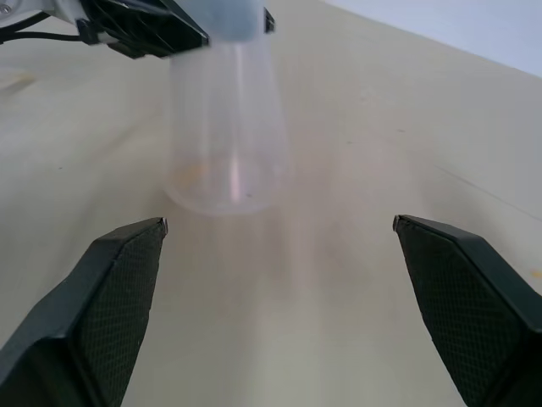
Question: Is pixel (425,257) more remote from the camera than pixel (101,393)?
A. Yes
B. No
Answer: A

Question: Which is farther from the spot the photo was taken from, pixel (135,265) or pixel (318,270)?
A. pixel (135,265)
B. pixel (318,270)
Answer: B

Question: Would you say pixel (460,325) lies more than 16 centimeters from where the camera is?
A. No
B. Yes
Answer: A

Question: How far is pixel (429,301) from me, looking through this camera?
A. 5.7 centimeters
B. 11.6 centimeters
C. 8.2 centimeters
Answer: C

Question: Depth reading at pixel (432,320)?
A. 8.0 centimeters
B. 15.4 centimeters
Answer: A

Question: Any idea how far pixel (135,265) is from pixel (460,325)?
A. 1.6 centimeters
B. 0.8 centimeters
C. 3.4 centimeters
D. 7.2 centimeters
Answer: D

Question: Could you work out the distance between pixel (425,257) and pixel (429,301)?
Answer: 1.1 centimeters

